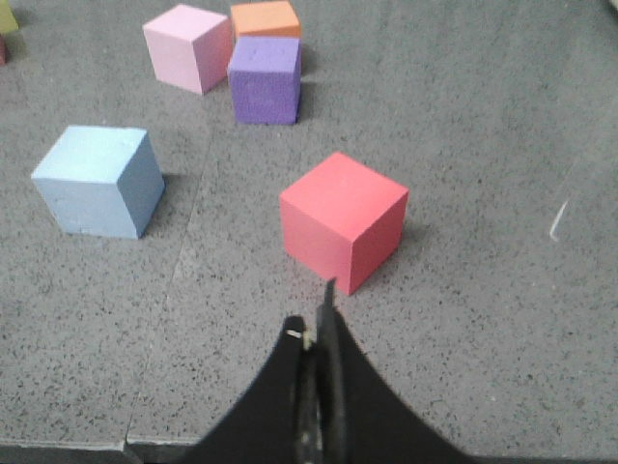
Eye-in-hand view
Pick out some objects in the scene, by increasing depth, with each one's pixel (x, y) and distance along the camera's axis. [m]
1. pink cube: [344, 217]; 0.294 m
2. light blue cube: [97, 181]; 0.322 m
3. purple cube: [264, 72]; 0.417 m
4. pink cube: [190, 48]; 0.457 m
5. orange cube: [274, 18]; 0.480 m

